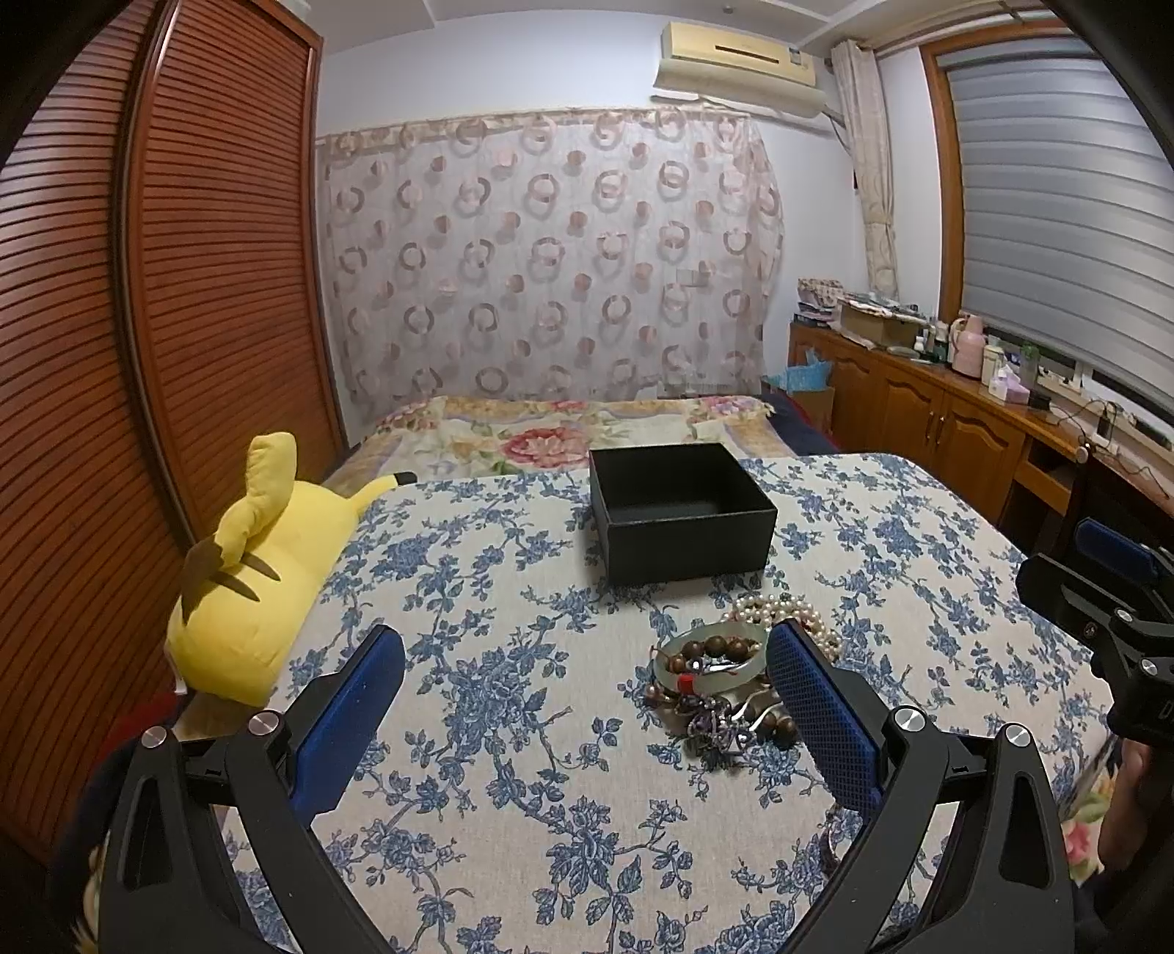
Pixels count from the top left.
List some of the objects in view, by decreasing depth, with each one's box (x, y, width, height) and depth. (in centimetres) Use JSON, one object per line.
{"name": "patterned curtain", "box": [318, 108, 464, 315], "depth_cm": 191.9}
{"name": "wooden cabinet", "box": [829, 345, 50, 107], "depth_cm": 168.3}
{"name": "wooden cabinet", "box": [872, 368, 73, 103], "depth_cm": 136.5}
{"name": "yellow plush toy", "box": [167, 432, 231, 275], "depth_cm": 44.3}
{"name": "black open box", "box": [589, 443, 188, 142], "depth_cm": 41.3}
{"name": "white pearl necklace", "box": [721, 594, 121, 69], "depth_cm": 28.1}
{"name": "pale jade bangle", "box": [653, 622, 114, 74], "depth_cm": 21.6}

